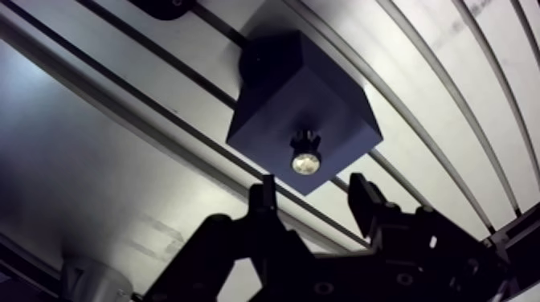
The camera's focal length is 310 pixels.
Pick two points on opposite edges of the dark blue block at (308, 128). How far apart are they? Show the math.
True size ≈ 11.0 cm
Endpoints: (239, 63), (347, 165)
Apparent size = sqrt((347 - 239)^2 + (165 - 63)^2) = 149 px
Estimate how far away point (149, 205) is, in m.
0.349
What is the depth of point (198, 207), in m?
0.343
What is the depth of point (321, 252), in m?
0.378
